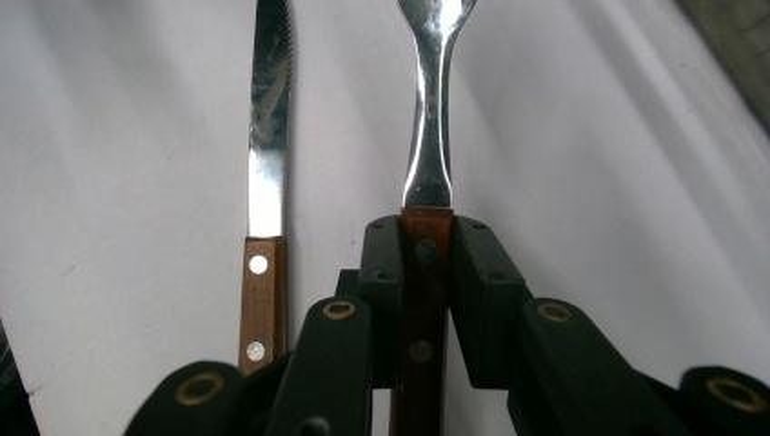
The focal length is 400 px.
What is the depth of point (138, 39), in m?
0.151
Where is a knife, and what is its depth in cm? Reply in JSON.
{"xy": [264, 293], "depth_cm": 12.7}
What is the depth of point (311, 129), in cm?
14.1
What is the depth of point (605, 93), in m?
0.133
